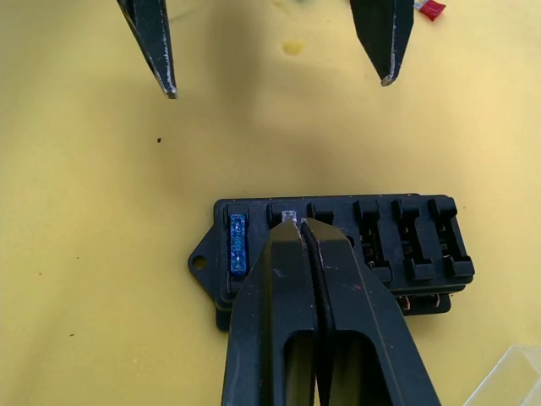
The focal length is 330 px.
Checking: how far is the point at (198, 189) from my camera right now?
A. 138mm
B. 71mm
A

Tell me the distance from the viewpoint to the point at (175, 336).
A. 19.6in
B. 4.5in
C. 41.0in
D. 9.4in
B

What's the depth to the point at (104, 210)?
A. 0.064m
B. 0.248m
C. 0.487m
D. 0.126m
D

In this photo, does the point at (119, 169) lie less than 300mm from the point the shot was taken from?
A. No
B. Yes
B

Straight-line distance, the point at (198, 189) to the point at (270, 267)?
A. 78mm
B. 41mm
A

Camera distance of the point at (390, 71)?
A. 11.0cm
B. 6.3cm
A

